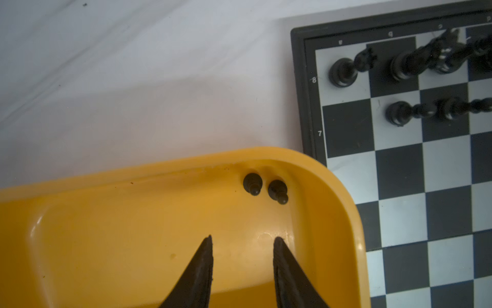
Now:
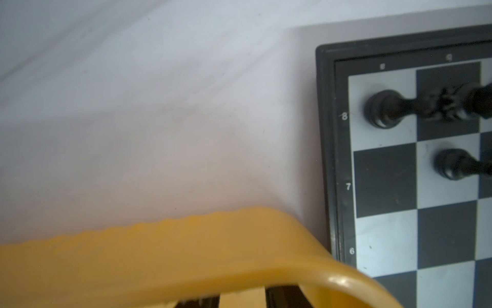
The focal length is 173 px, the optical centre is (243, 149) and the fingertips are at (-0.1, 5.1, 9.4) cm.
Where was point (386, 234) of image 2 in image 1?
[351, 171]
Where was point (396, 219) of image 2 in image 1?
[358, 159]
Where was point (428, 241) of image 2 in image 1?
[385, 177]
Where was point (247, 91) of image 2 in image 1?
[243, 68]
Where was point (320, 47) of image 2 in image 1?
[293, 30]
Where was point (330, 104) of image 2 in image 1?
[302, 71]
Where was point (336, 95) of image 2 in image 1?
[306, 64]
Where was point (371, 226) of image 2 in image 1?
[339, 165]
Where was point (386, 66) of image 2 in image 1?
[343, 42]
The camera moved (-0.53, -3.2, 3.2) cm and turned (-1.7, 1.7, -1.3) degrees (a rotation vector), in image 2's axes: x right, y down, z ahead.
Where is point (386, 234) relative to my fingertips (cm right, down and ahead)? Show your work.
In image 1: (351, 171)
Lens distortion: small
Without the rotation = (351, 171) rotated by (1.7, -1.7, 1.3) degrees = (343, 168)
Disparity in y = 168 − 234 = -66 px
Pixels from centre = 168 − 149 = 19 px
Depth = (focal length × move down − pixels from centre × move ahead) / disparity = (173 × (-3.2) − 19 × 3.2) / (-66) = (-553.6 − 60.8) / (-66) = -614.4 / (-66) = 9.3 cm
Right of the camera ≈ 7.7 cm
Down from the camera ≈ 4.3 cm
From the fingertips = (right, down, depth) − fingertips = (7.7, 4.3, 9.3) − (-0.1, 5.1, 9.4) = (7.8, -0.8, -0.1) cm
Between the fingers? no
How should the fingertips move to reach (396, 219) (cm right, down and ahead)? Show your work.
In image 1: (358, 159)
Lens distortion: small
Without the rotation = (358, 159) rotated by (1.7, -1.7, 1.3) degrees = (350, 156)
Disparity in y = 156 − 219 = -63 px
Pixels from centre = 156 − 149 = 7 px
Depth = (focal length × move down − pixels from centre × move ahead) / disparity = (173 × (-3.2) − 7 × 3.2) / (-63) = (-553.6 − 22.4) / (-63) = -576 / (-63) = 9.1 cm
Right of the camera ≈ 8.1 cm
Down from the camera ≈ 3.5 cm
From the fingertips = (right, down, depth) − fingertips = (8.1, 3.5, 9.1) − (-0.1, 5.1, 9.4) = (8.2, -1.6, -0.3) cm
Between the fingers? no
